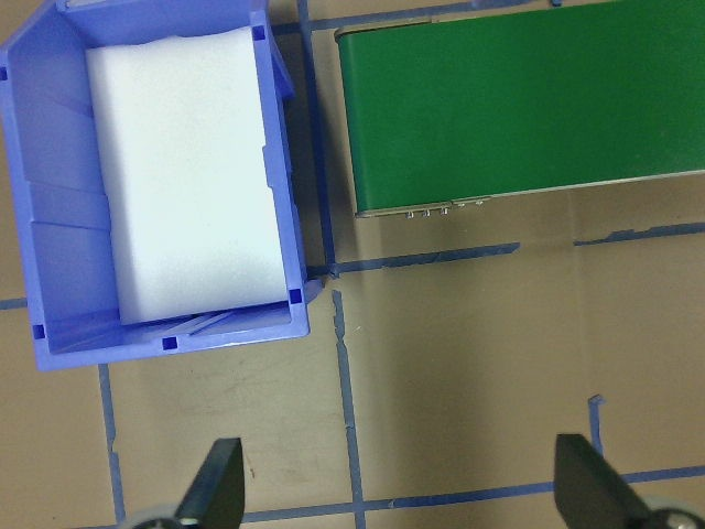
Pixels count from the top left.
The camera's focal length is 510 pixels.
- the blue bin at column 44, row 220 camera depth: 400 mm
